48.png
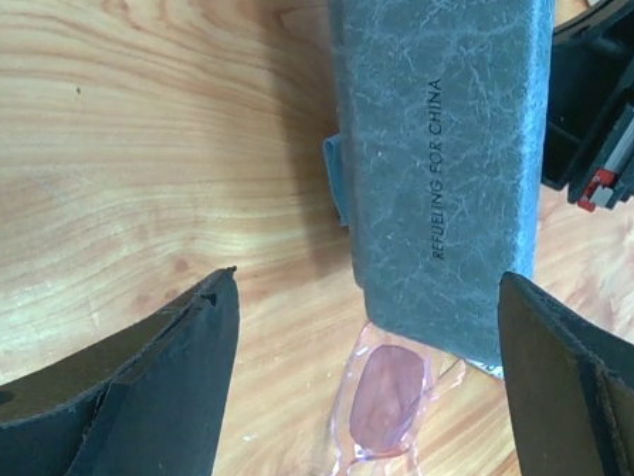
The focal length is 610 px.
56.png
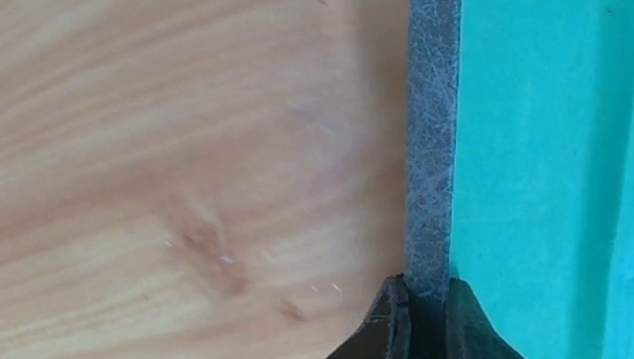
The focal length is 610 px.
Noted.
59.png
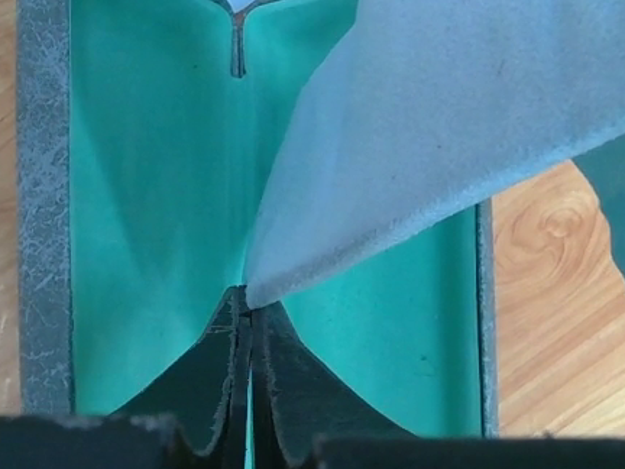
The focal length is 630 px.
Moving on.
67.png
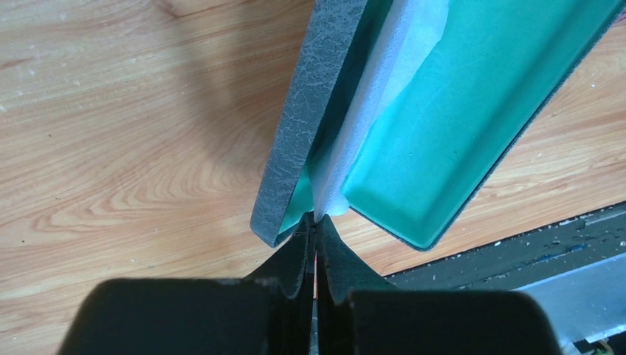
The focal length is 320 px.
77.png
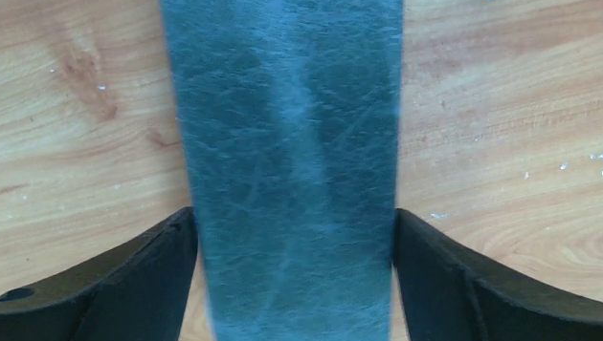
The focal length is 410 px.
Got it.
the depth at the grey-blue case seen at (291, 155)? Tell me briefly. Roughly 12.3 cm.
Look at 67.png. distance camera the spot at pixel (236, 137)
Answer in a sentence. It's about 17.3 cm away.
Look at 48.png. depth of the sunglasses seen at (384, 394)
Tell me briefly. 34.1 cm or so.
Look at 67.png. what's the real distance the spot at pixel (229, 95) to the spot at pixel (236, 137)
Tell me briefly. 2.5 cm
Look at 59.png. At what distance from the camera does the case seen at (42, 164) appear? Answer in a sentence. It's roughly 12.2 cm from the lens.
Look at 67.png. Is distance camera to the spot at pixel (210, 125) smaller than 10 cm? No
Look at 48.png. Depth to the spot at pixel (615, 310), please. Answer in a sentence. The spot at pixel (615, 310) sits about 65.2 cm away.
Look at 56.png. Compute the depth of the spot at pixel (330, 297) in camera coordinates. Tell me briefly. Around 19.5 cm.
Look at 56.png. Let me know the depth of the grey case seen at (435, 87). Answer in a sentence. The grey case seen at (435, 87) sits about 13.1 cm away.
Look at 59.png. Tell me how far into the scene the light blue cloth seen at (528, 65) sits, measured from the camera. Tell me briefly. About 7.9 cm from the camera.
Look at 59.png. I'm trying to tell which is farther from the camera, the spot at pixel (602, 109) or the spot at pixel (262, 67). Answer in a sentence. The spot at pixel (262, 67) is the more distant one.
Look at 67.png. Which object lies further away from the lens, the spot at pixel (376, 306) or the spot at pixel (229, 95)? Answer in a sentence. I think the spot at pixel (229, 95).
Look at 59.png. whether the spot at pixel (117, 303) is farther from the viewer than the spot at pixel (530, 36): Yes
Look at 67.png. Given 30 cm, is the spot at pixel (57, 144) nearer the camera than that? Yes
